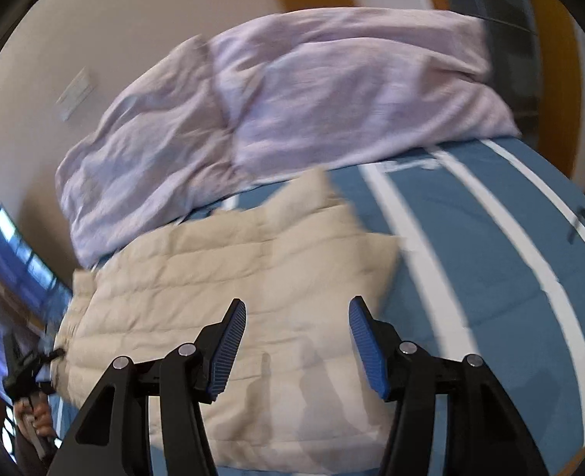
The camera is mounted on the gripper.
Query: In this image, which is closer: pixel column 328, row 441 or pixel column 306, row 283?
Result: pixel column 328, row 441
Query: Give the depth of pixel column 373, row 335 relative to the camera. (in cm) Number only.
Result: 8.4
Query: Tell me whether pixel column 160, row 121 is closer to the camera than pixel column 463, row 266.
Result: Nope
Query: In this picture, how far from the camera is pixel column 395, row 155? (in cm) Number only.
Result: 36.7
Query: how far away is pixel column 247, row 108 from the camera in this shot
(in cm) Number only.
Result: 38.0
